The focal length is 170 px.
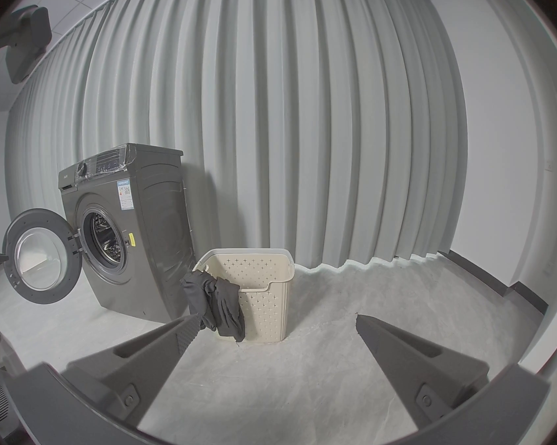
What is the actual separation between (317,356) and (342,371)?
120 mm

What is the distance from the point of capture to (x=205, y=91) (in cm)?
87.6

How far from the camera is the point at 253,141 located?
948mm

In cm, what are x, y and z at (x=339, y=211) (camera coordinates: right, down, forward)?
(40.5, -7.6, 110.0)

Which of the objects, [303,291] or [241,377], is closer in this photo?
[241,377]

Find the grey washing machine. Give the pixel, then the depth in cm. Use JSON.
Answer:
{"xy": [161, 241], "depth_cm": 65.5}

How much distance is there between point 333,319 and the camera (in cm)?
76.1

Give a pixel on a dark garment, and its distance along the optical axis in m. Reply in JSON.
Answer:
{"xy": [215, 301], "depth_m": 0.500}

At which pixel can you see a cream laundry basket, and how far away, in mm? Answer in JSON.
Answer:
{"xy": [266, 268], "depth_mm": 790}

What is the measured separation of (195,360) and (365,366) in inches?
27.25

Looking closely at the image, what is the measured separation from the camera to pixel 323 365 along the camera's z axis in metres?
0.528

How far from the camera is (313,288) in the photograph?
40.14 inches

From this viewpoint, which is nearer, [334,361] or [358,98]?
[334,361]

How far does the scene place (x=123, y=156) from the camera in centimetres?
44.2

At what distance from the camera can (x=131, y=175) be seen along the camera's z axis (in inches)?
18.76

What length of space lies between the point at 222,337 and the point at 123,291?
55.6 cm

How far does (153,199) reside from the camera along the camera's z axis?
602mm

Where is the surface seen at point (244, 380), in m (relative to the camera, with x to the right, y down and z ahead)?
(-0.123, 0.580, 0.469)

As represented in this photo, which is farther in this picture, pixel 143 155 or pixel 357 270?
pixel 357 270

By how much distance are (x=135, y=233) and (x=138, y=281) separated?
0.244m
